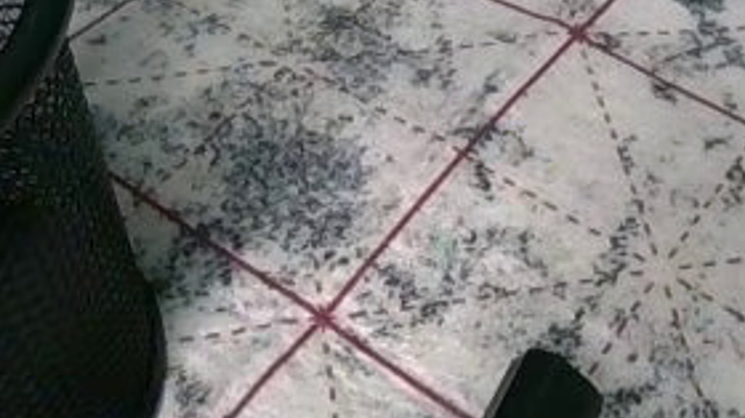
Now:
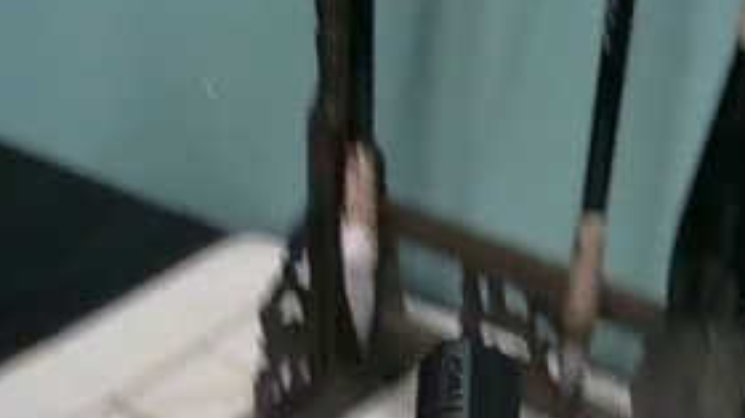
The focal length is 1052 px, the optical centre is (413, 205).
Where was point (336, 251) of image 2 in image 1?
out of view
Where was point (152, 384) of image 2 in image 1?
out of view
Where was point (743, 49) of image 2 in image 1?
out of view
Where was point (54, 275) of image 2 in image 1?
out of view
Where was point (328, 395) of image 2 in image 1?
out of view
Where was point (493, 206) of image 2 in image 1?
out of view
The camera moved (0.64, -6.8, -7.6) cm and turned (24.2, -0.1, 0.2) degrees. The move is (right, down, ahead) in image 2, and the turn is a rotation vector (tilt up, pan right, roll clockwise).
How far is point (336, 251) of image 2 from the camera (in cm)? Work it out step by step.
Match in image 1: out of view, so can't triangulate
Depth: about 37.3 cm
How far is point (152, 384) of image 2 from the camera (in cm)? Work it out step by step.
Match in image 1: out of view, so can't triangulate
Depth: about 44.4 cm
